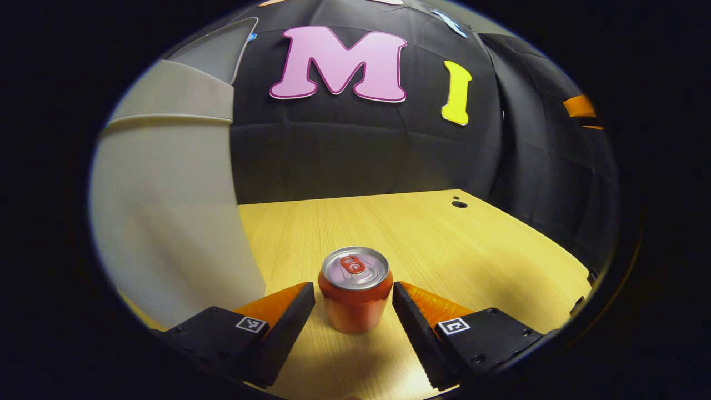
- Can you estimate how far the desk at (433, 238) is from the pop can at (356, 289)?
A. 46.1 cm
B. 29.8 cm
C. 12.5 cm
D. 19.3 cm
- B
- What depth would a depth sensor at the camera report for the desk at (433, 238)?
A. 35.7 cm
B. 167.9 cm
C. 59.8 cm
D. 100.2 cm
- A
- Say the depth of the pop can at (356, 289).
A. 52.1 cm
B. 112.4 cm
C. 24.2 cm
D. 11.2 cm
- D
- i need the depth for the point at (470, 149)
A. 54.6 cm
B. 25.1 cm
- A
